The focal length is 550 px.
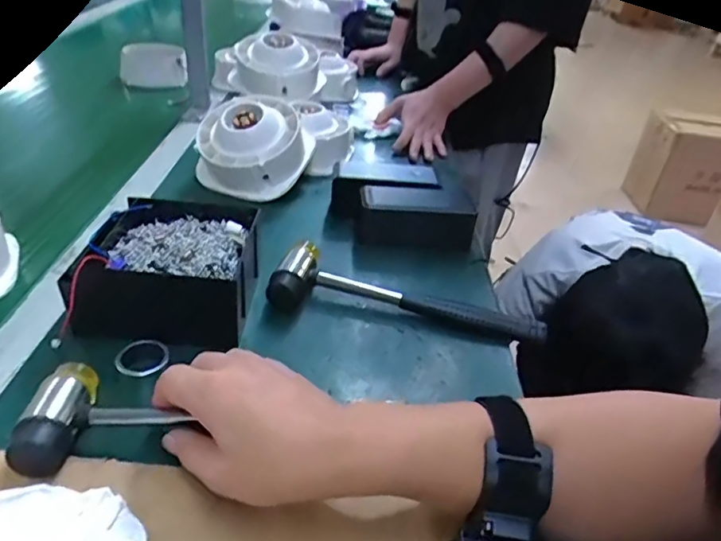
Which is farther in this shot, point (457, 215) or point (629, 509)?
point (457, 215)

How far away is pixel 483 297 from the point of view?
54.8cm

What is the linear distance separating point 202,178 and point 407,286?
1.064ft

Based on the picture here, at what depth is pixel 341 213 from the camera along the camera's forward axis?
653 mm

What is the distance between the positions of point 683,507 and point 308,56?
2.618 ft

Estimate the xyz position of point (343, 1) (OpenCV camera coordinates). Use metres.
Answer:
(-0.046, -0.730, 1.487)

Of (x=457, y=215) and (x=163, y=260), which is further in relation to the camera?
(x=457, y=215)

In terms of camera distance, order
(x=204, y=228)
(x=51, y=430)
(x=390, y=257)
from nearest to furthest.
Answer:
1. (x=51, y=430)
2. (x=204, y=228)
3. (x=390, y=257)

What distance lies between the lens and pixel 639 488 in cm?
30.0

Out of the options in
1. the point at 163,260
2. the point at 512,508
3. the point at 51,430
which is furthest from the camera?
the point at 163,260

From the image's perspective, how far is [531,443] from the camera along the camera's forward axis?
297mm

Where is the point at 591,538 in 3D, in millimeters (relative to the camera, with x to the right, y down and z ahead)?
(132, 153, 312)

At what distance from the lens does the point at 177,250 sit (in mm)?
459

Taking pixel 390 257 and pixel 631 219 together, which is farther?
pixel 631 219

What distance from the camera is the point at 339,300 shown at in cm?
53.0

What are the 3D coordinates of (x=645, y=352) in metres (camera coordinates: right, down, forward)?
(0.361, 0.104, 0.695)

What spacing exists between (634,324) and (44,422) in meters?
0.626

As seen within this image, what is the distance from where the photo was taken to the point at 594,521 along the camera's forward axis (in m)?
0.311

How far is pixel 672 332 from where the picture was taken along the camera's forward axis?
0.661m

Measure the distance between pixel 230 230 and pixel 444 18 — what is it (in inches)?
29.30

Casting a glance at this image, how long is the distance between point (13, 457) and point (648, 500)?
14.51 inches

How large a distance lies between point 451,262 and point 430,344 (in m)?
0.135

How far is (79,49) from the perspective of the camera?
193.6 centimetres
